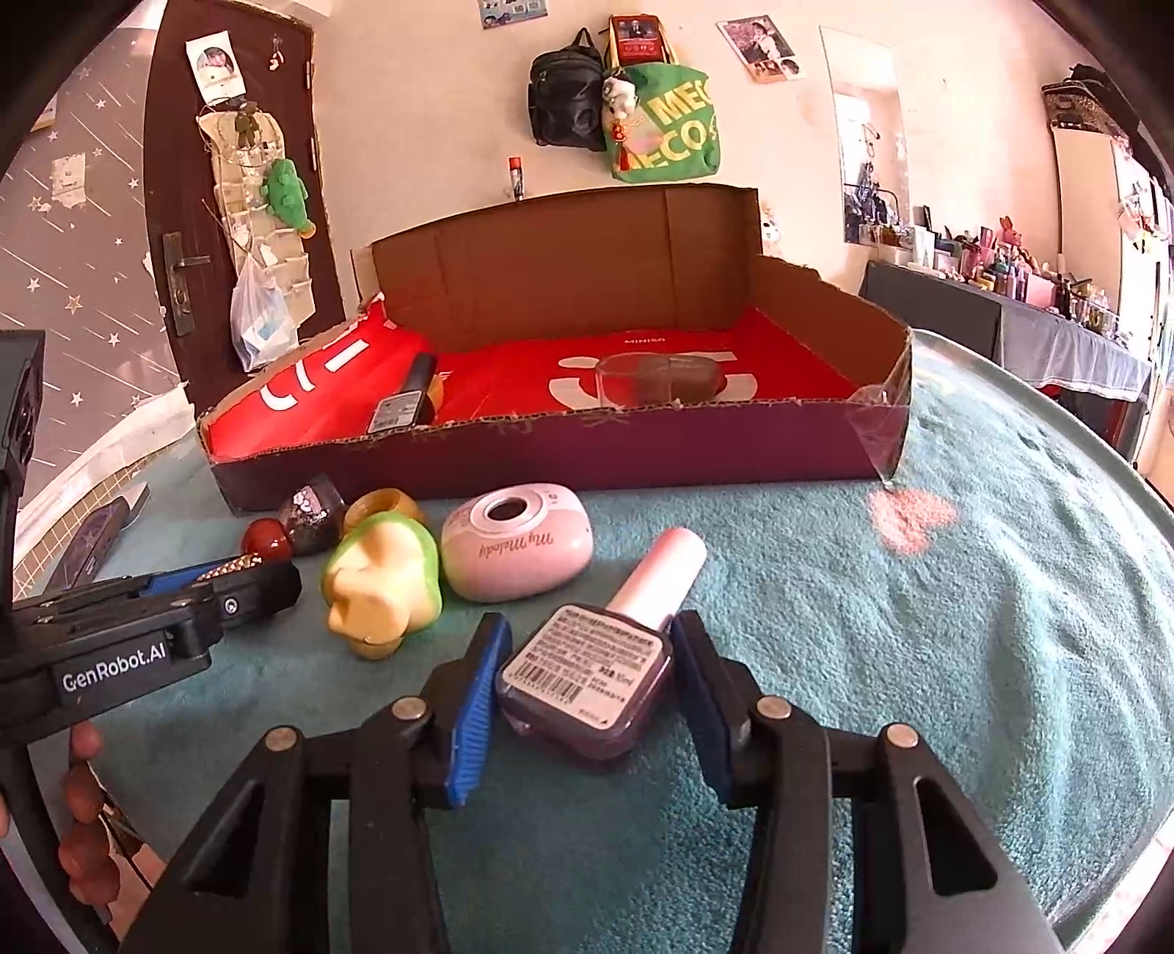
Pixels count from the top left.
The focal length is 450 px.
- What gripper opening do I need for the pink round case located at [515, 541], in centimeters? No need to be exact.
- 5 cm.
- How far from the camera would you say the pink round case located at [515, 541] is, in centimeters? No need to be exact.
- 13 cm.
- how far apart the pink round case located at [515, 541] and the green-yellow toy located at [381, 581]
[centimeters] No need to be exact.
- 4 cm.
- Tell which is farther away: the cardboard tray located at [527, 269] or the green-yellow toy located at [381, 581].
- The cardboard tray.
